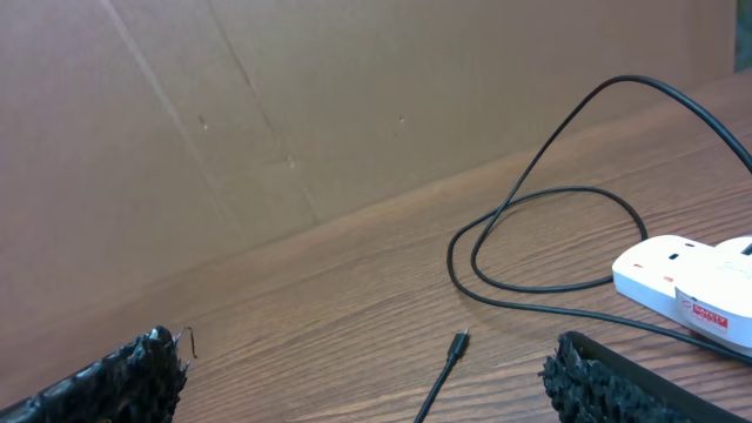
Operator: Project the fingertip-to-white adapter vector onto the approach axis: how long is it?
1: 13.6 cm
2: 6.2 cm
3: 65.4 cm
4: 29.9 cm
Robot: 1
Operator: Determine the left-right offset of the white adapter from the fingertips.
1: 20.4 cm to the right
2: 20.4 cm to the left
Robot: 1
